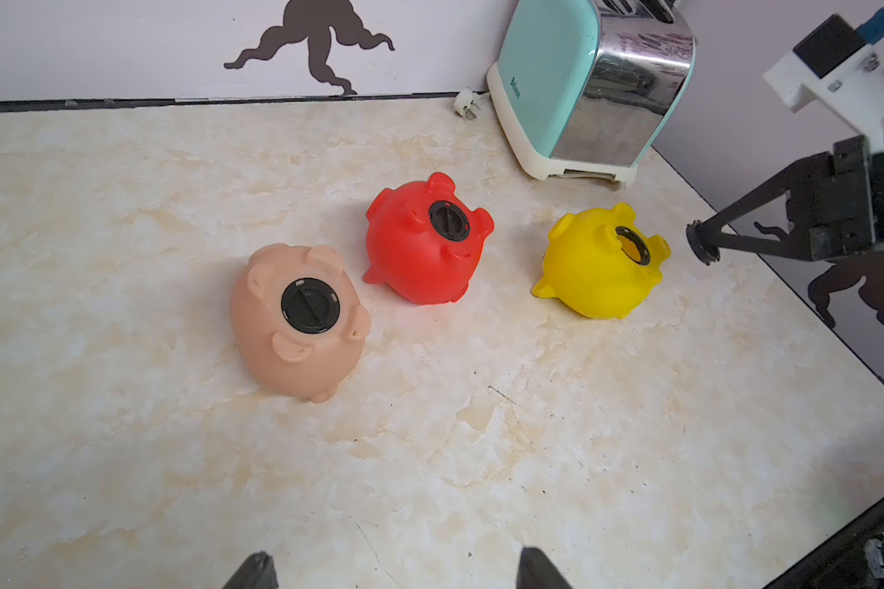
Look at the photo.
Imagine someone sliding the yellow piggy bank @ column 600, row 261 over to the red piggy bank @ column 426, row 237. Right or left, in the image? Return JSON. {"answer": "left"}
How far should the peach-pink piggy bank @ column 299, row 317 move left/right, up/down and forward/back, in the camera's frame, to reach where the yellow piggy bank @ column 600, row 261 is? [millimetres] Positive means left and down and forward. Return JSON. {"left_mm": -273, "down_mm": -55, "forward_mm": 108}
